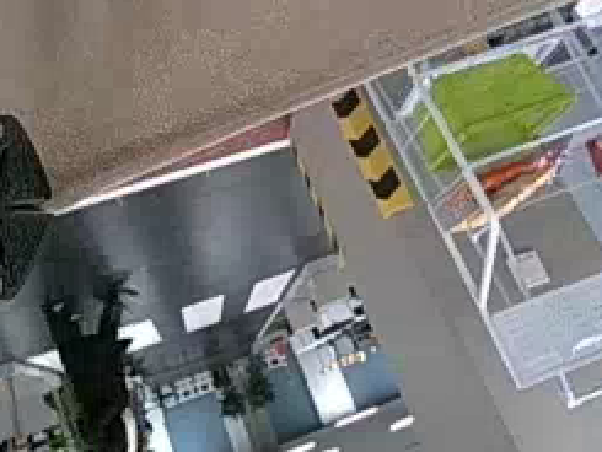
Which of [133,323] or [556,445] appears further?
[133,323]

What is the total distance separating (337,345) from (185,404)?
13.788 ft

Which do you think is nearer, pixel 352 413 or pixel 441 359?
pixel 441 359

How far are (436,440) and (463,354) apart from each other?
63.2 centimetres

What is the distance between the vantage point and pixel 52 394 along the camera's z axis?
737.2cm

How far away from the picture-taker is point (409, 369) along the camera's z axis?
2388 mm

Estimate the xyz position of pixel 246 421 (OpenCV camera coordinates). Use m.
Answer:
(-1.314, 4.613, 12.718)

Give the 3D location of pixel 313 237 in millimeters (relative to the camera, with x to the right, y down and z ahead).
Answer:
(104, 107, 5459)

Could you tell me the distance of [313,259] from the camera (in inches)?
251.46

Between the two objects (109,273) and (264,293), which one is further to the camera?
(264,293)

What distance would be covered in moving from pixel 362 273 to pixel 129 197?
4.527ft

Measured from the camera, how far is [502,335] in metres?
1.495

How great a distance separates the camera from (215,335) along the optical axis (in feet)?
29.819

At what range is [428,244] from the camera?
201.5 cm

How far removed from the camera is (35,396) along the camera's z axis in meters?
7.308

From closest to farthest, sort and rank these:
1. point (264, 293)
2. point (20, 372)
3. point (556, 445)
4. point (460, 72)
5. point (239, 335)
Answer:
point (460, 72) < point (556, 445) < point (20, 372) < point (264, 293) < point (239, 335)

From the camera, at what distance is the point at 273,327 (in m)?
10.641

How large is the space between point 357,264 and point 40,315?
311.6 centimetres

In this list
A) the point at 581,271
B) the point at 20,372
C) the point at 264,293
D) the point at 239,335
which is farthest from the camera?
the point at 239,335

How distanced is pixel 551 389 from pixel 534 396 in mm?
67

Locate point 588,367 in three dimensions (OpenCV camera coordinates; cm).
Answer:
(91.3, 45.2, 186.5)

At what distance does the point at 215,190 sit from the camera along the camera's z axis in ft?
10.990

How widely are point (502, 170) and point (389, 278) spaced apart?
0.968 meters
